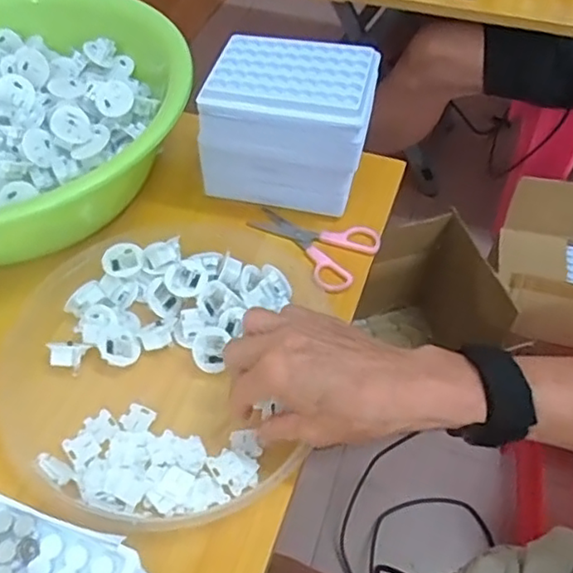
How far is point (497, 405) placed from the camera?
33.3cm

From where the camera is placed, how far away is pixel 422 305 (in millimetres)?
1056

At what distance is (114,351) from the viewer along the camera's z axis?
17.57 inches

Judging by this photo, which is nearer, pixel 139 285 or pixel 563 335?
pixel 139 285

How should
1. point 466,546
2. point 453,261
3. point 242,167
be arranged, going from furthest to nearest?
point 453,261
point 466,546
point 242,167

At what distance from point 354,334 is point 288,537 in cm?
53.3

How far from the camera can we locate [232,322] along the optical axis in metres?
0.47

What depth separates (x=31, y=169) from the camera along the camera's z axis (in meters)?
0.48

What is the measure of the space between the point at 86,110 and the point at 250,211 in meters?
0.17

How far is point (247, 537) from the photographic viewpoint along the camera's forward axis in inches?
15.41

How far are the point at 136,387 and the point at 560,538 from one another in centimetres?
32.8

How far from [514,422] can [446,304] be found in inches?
28.12

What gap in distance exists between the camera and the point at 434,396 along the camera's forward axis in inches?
13.13

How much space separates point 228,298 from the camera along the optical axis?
47.4 cm

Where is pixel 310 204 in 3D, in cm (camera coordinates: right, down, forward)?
(2.1, -7.2, 53.9)

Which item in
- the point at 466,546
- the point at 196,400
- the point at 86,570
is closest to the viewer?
the point at 86,570

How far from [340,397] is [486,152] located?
1.18 meters

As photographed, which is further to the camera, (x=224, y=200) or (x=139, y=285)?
(x=224, y=200)

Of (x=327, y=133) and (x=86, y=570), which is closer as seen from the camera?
(x=86, y=570)

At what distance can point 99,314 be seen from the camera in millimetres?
462

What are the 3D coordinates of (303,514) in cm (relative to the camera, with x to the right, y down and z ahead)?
(2.1, 29.9, 82.4)

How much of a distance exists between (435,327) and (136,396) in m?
0.72

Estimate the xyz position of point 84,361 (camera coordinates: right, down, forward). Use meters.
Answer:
(-0.151, 0.056, 0.459)
